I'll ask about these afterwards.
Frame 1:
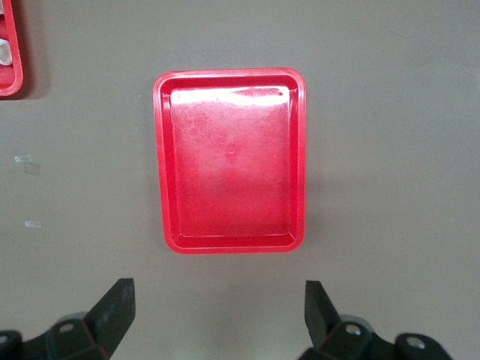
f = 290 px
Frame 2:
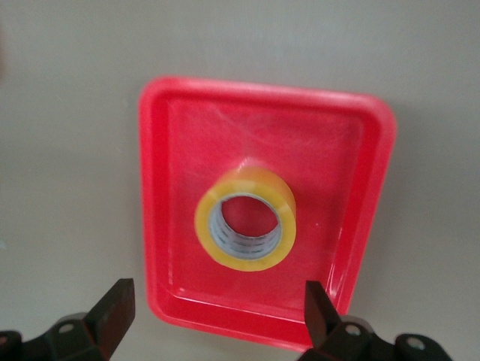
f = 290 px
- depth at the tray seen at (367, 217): 12.3 in
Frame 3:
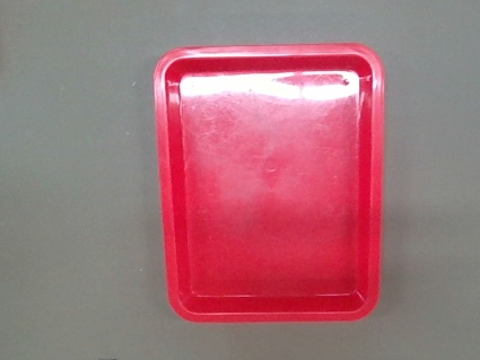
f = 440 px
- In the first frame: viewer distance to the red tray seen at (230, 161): 21.6 in
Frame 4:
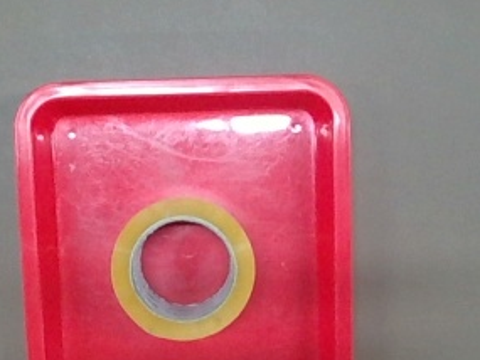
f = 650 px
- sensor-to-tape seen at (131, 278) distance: 19.6 in
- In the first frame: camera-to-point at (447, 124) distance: 21.0 in
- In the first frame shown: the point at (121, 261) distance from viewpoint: 23.3 in
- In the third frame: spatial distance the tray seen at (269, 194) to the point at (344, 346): 9.0 in
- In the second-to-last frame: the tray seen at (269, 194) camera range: 21.7 in
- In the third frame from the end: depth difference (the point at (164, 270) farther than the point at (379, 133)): 4.8 in
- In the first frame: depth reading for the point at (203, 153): 21.5 in
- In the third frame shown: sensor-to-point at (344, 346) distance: 22.1 in
